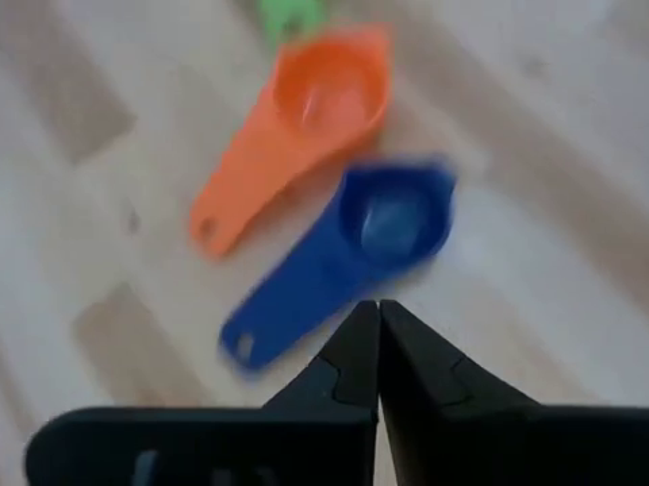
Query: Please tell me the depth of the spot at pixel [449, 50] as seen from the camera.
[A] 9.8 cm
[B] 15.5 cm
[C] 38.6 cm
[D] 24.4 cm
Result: D
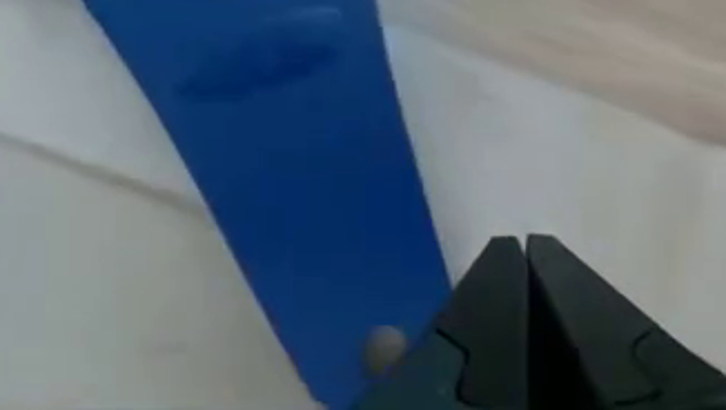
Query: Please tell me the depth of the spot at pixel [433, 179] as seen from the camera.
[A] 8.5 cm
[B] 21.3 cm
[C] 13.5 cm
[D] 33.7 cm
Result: C
